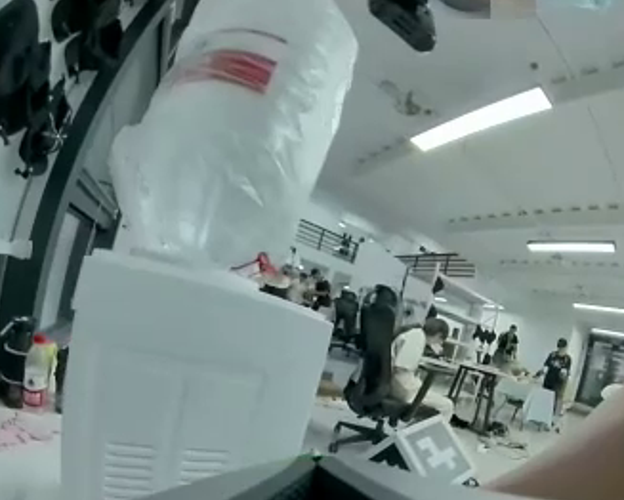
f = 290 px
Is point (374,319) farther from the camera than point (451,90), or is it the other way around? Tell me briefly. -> Given point (374,319) and point (451,90), the farther one from the lens is point (451,90).
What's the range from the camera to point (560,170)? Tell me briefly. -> The distance between the lens and point (560,170) is 241 centimeters.
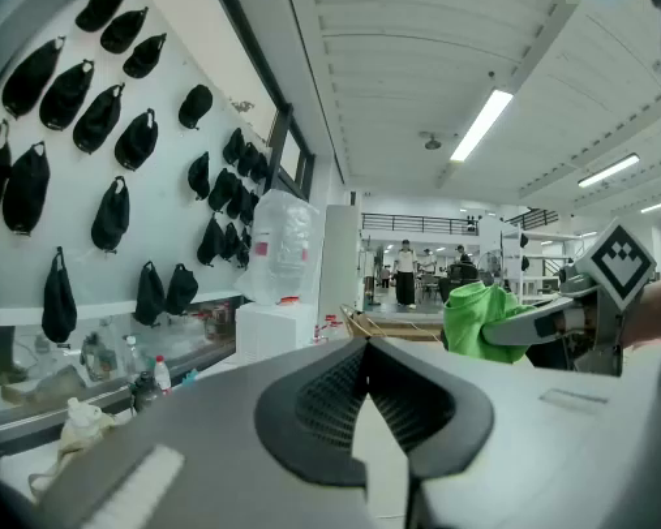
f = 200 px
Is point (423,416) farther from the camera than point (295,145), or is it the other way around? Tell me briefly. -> Given point (423,416) and point (295,145), the farther one from the lens is point (295,145).
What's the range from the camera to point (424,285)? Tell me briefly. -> The distance between the lens and point (424,285) is 444 centimeters.
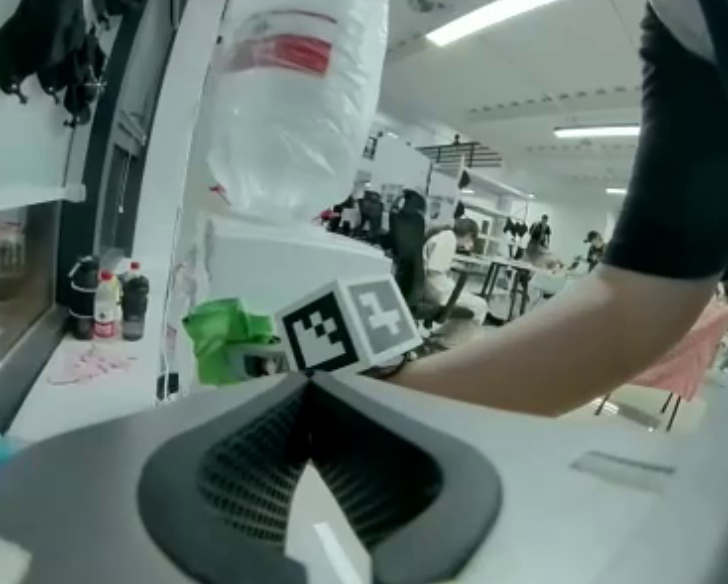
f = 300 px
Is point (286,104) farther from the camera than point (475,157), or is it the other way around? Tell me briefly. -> Given point (286,104) and point (475,157), the farther one from the lens is point (475,157).
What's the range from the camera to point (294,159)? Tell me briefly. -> The distance between the lens and point (294,159) is 35 centimeters.
